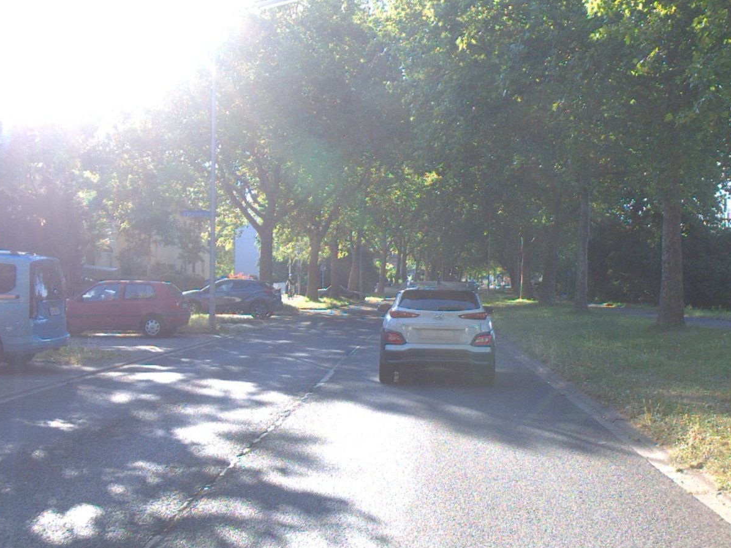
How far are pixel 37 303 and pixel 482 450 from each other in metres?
9.04

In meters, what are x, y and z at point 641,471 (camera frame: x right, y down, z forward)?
(2.33, 1.59, 8.22)

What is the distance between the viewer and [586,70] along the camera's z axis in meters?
19.1

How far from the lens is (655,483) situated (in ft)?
25.4

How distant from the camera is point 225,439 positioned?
9787mm

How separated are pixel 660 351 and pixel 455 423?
9.76 metres

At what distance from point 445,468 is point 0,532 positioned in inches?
140

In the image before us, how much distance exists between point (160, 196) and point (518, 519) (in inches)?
944

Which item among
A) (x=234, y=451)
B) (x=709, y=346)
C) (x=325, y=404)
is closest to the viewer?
(x=234, y=451)

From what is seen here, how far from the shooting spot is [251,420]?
11.2 m

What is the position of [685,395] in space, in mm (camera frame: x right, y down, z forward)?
(4089, 1475, 12408)

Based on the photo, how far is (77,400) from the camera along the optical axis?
42.4 feet

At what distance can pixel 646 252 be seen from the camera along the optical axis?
64.3 m

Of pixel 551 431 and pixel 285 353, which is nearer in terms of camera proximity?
pixel 551 431

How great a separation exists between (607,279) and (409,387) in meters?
61.2

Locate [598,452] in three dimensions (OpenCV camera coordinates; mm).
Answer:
(2156, 1582, 9055)

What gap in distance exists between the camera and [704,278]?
6213cm

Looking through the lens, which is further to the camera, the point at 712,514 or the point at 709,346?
the point at 709,346

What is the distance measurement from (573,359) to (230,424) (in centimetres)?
930

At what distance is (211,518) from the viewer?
658 centimetres

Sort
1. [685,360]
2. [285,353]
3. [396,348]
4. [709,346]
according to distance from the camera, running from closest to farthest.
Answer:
[396,348]
[685,360]
[709,346]
[285,353]

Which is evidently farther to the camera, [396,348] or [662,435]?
[396,348]

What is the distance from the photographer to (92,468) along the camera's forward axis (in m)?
8.35
